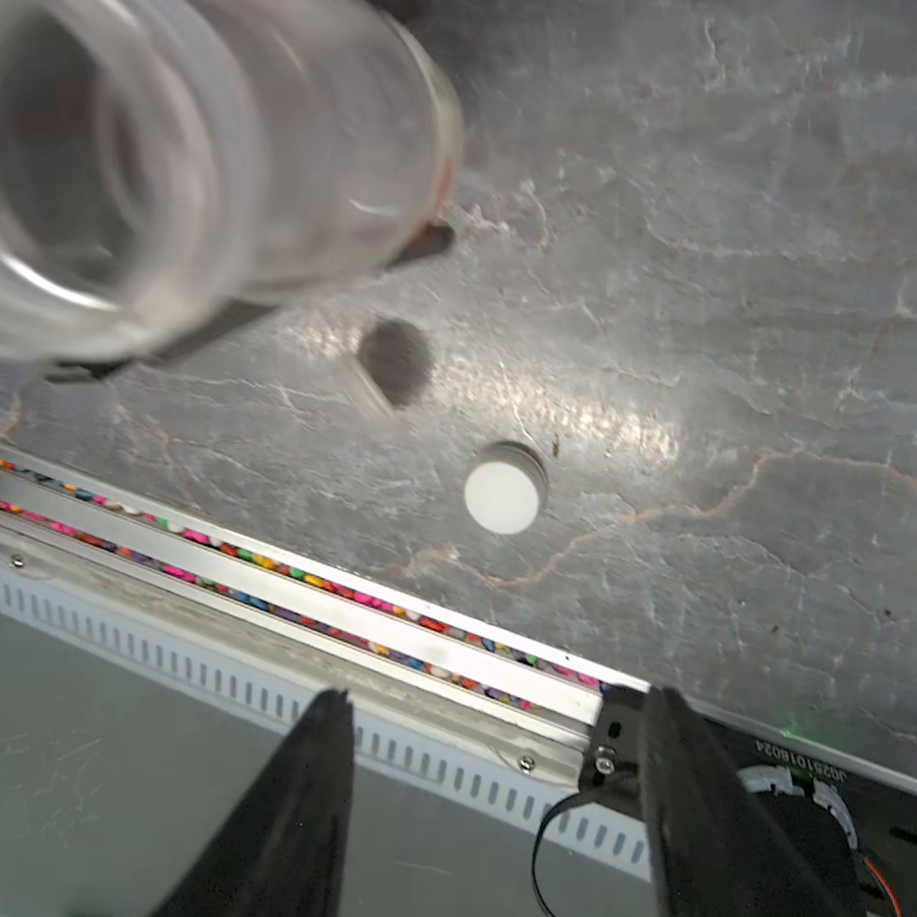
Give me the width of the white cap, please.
4 centimeters
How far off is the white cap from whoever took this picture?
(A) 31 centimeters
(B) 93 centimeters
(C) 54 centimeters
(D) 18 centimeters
(A) 31 centimeters
